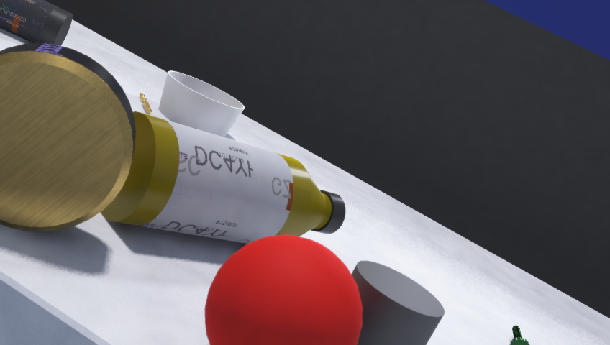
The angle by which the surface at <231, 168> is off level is 45°.
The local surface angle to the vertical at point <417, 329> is 0°.
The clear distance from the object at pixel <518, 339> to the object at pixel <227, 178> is 15 centimeters.
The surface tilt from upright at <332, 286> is 54°.
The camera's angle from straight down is 78°.
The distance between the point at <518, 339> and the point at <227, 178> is 25 centimeters.
